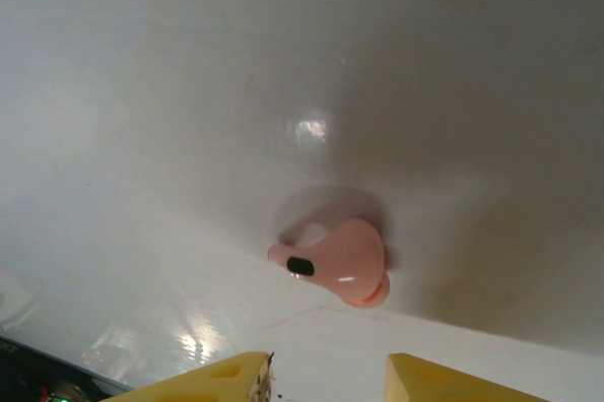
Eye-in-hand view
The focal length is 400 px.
depth reading for the small salmon-pink stemmed earbud - 8.1 cm.
horizontal and vertical TCP correction for the small salmon-pink stemmed earbud - Right 0.3 cm, up 2.9 cm.
